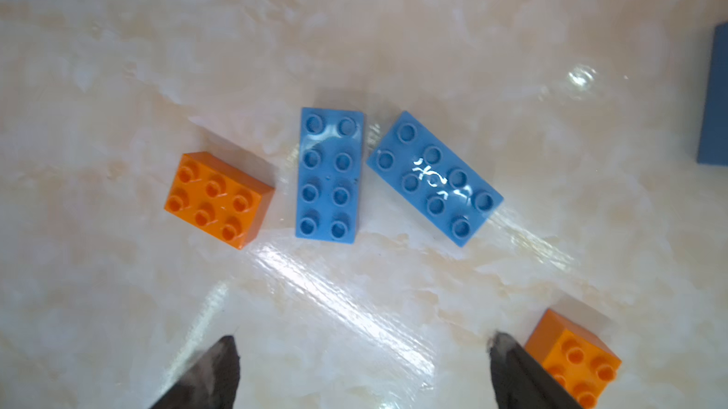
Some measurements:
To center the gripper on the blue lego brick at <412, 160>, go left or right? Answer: right
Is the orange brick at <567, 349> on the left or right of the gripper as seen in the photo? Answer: right
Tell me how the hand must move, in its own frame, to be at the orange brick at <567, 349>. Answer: right: 10.6 cm, down: 5.4 cm, forward: 4.4 cm
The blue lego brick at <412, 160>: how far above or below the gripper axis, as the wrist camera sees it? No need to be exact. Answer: 1 inch up
